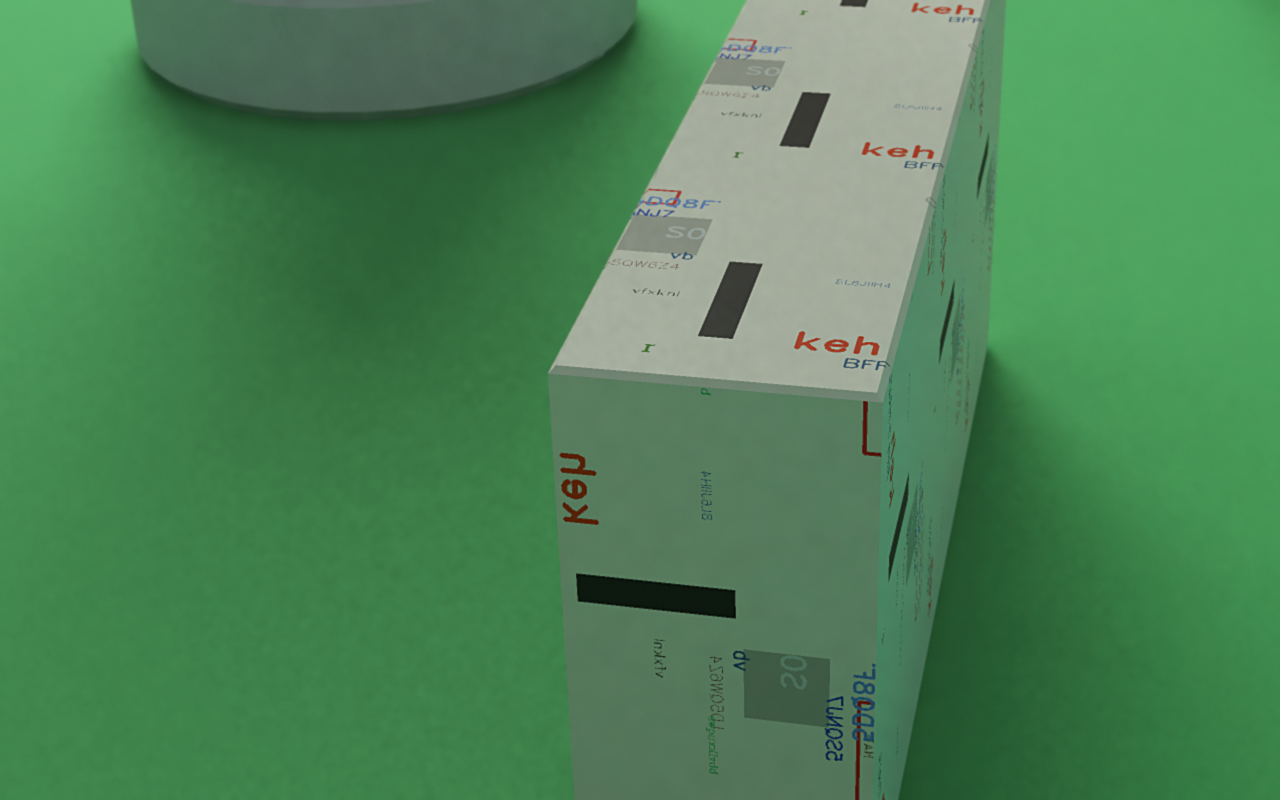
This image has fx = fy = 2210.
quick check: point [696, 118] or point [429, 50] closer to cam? Point [696, 118].
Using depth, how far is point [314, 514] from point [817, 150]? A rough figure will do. 5 inches.
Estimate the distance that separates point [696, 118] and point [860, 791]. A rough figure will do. 4 inches.
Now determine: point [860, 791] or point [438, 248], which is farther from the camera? Point [438, 248].
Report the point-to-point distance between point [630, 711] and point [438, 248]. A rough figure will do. 9 inches.
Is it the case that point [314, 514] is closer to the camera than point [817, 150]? No.
